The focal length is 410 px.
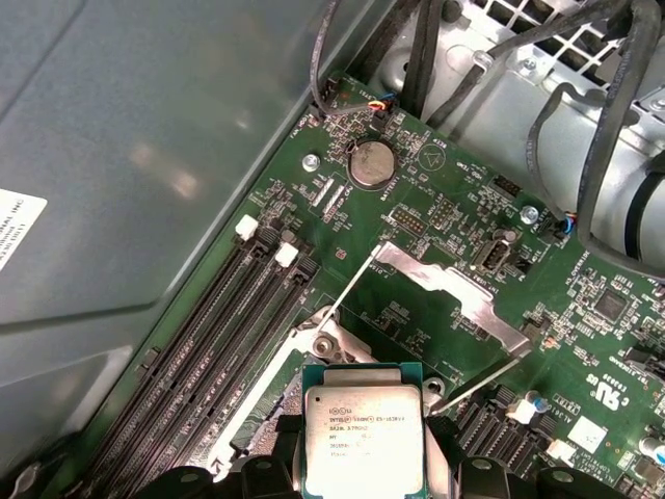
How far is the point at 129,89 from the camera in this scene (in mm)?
89

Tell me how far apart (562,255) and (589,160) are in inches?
2.45

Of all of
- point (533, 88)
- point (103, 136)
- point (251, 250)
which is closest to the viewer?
point (103, 136)

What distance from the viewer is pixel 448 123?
202mm

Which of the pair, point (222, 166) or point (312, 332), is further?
point (312, 332)

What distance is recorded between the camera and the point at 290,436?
13.1 cm

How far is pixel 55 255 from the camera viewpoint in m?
0.101

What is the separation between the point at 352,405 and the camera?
0.472 feet

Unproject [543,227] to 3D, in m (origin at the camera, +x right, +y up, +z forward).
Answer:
(0.094, 0.012, 0.182)

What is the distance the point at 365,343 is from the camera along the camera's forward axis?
7.23 inches

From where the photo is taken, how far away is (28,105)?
7.0 cm

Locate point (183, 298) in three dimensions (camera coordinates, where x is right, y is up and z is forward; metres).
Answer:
(-0.068, -0.020, 0.186)

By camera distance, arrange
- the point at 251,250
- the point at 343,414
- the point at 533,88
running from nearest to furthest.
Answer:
the point at 343,414 < the point at 251,250 < the point at 533,88

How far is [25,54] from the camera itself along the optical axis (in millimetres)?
65

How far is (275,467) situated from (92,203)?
0.080m

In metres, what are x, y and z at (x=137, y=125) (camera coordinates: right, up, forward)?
(-0.047, 0.031, 0.098)

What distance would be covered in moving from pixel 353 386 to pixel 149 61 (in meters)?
0.118

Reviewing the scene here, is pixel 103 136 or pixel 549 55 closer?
pixel 103 136

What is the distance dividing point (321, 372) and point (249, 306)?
51 millimetres

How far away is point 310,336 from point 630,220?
0.506 ft

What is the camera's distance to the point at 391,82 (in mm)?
204

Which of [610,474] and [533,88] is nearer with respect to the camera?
[610,474]

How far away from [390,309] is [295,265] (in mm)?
46
